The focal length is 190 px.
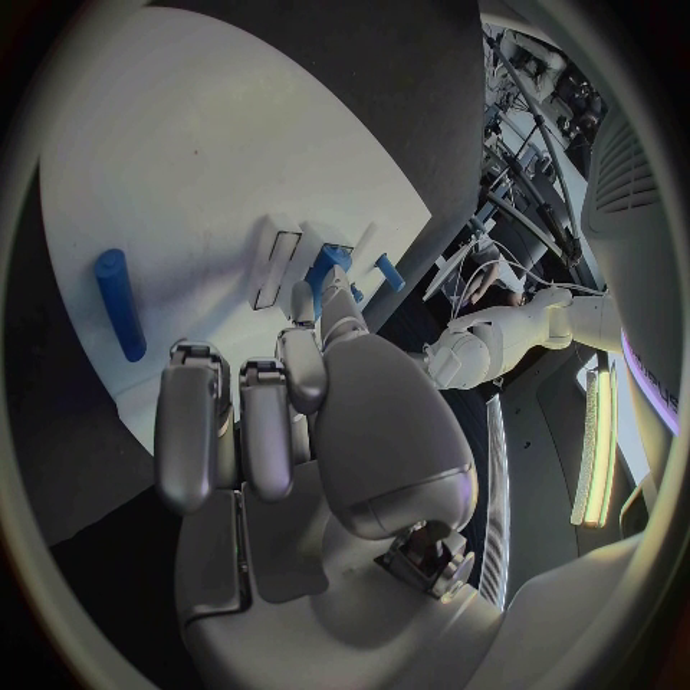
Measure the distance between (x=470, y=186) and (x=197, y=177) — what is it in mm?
476

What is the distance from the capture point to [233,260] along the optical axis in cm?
10.2

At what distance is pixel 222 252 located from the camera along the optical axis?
0.09m

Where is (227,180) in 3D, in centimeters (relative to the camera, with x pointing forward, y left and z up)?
(6.7, 5.1, 6.0)

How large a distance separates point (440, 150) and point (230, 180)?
0.716 ft

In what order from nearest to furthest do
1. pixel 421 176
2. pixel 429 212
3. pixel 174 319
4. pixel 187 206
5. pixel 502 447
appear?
pixel 187 206, pixel 174 319, pixel 421 176, pixel 429 212, pixel 502 447

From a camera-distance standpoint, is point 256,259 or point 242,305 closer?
point 256,259

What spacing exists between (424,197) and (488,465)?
306.9 centimetres

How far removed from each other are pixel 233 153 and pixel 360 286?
221 millimetres

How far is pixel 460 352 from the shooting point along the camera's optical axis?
0.29 m

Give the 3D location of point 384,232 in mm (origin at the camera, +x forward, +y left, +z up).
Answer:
(210, -53, 106)

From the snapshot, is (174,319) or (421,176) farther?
(421,176)

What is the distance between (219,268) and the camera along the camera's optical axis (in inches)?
3.84

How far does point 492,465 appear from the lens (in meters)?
1.98

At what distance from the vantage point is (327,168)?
10.0 cm

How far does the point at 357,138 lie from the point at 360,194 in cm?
4.3

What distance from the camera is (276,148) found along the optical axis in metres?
0.07

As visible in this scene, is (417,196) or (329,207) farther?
(417,196)

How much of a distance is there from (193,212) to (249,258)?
0.05m

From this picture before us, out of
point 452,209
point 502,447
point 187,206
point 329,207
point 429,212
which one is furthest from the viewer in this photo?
point 502,447

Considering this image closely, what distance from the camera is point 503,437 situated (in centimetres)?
208.1

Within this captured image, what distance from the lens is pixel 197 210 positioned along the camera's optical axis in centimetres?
6.6

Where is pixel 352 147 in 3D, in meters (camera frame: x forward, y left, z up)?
(0.099, -0.008, 0.101)
